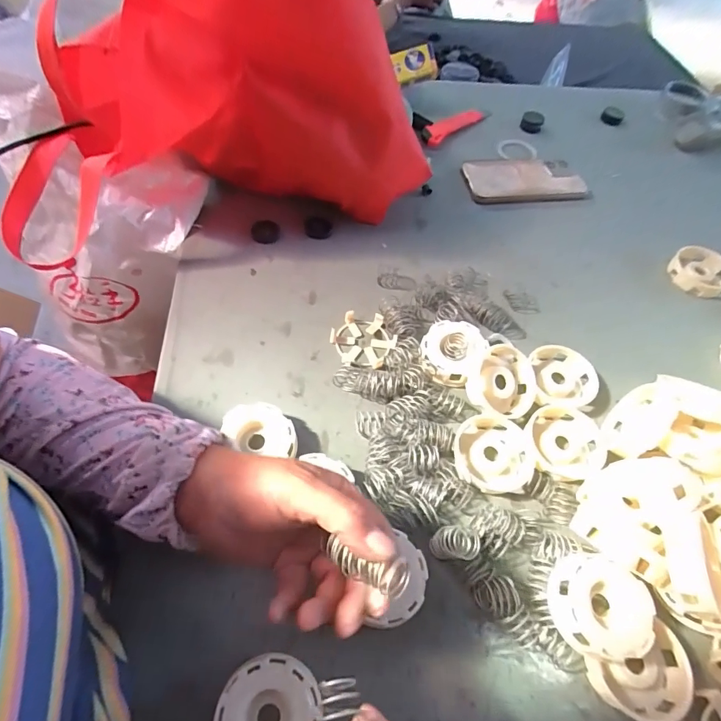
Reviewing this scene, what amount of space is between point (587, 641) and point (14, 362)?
1.471 ft

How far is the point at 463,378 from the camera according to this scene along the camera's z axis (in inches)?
16.03

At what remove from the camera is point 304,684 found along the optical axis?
263 mm

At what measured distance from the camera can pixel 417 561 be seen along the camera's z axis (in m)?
0.310

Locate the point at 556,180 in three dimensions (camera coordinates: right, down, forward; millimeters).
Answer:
(273, -250, 608)

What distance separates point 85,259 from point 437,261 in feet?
1.411

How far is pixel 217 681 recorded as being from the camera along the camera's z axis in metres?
0.275

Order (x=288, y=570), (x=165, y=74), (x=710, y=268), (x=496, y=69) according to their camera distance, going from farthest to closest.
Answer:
(x=496, y=69) > (x=710, y=268) > (x=165, y=74) > (x=288, y=570)

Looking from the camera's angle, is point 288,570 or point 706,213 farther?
point 706,213

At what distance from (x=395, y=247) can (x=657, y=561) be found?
39.5cm

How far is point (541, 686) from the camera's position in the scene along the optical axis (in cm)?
29.2

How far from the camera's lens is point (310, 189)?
1.675ft

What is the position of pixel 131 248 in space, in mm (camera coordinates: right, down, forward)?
(-271, -132, 499)

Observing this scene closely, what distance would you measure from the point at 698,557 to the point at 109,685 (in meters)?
0.387

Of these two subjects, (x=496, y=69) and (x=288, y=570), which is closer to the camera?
(x=288, y=570)

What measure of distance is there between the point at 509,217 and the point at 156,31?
0.434 m

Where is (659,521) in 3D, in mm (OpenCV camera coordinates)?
(209, 113, 297)

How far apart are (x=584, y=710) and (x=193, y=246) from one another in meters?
0.554

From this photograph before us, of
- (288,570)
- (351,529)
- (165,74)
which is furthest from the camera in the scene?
(165,74)

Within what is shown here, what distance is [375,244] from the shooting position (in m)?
0.516

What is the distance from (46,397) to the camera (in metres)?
0.292

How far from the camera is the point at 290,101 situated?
412mm
